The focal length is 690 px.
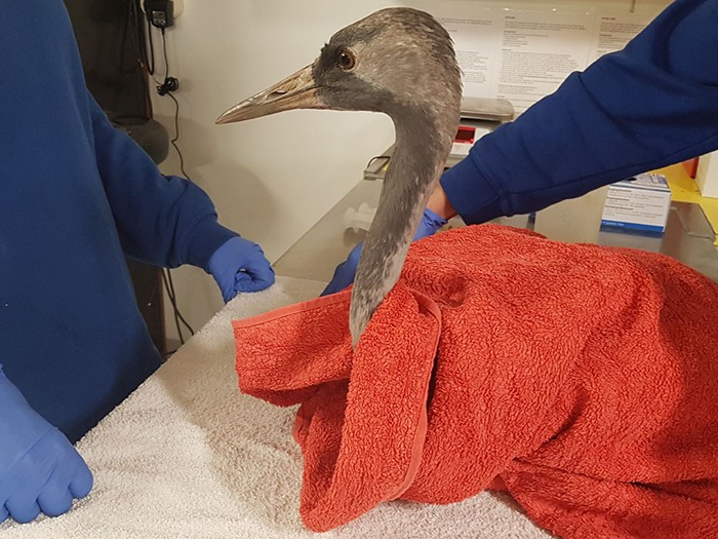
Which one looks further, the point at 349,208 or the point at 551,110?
the point at 349,208

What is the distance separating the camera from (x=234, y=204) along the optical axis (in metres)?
1.92

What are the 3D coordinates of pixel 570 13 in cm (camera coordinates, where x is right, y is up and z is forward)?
(46, 55, 150)

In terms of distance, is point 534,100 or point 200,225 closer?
point 200,225

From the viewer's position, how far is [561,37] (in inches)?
59.9

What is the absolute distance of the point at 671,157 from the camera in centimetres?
76

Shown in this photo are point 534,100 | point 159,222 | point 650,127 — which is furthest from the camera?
point 534,100

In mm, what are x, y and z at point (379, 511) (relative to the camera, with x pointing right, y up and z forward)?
(17, -207, 589)

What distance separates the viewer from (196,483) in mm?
606

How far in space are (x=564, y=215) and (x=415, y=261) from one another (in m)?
0.59

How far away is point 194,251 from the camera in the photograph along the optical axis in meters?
0.97

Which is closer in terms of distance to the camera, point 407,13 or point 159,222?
point 407,13

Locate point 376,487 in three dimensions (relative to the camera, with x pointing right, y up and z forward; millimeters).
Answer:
(13, -161, 513)

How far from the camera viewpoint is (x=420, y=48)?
502 mm

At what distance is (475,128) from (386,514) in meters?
1.00

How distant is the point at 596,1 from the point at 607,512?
125 centimetres

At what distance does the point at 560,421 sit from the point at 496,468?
0.07 m

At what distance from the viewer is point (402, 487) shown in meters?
0.52

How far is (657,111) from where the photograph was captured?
2.39 ft

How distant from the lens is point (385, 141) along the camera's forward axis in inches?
67.6

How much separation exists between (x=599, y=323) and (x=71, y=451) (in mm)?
464

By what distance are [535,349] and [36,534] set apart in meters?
0.43

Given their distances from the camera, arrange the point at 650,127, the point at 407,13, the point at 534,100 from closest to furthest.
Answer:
the point at 407,13 → the point at 650,127 → the point at 534,100
